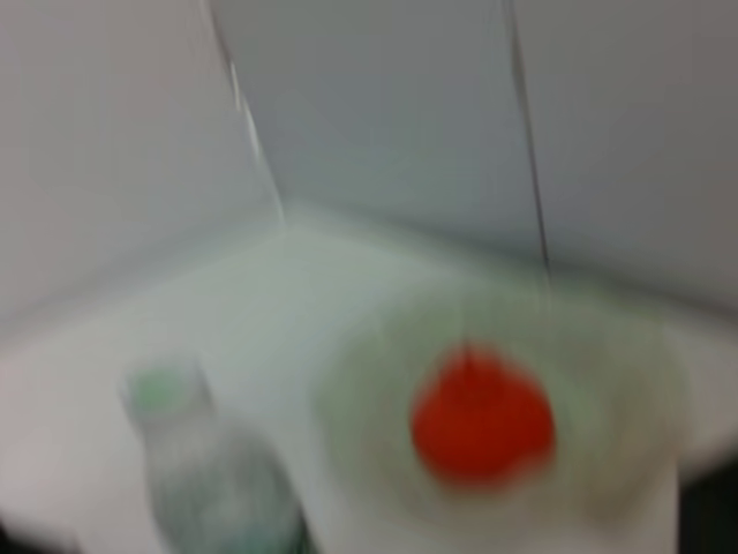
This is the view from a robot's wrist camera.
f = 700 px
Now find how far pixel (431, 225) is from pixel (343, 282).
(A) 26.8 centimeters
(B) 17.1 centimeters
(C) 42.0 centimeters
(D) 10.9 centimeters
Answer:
(D) 10.9 centimeters
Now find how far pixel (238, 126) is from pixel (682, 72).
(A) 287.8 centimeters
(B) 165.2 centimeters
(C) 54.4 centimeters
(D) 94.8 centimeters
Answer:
(C) 54.4 centimeters
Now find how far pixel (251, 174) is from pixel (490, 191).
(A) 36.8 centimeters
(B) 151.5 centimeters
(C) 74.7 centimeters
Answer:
(A) 36.8 centimeters
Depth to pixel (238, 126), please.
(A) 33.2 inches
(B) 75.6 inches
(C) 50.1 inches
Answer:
(A) 33.2 inches
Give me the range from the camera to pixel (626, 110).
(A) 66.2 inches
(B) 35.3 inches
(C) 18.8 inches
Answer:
(C) 18.8 inches
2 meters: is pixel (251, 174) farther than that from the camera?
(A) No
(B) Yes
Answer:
(A) No
